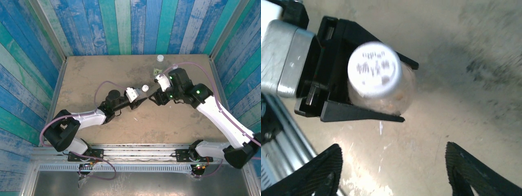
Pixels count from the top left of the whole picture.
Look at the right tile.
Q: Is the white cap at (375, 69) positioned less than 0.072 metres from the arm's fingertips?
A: yes
